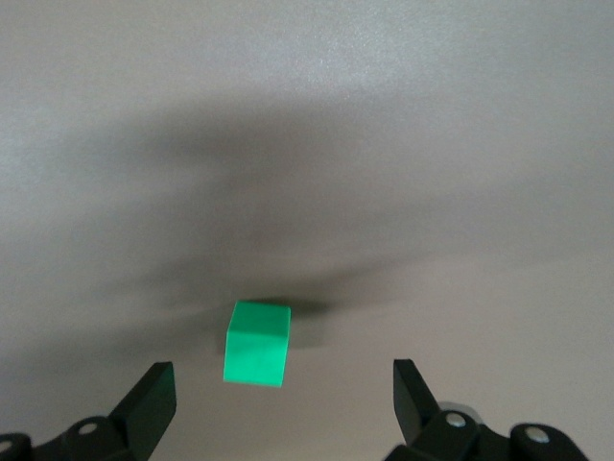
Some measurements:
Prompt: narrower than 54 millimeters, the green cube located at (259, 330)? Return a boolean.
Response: True

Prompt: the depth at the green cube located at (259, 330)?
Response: 23 centimeters

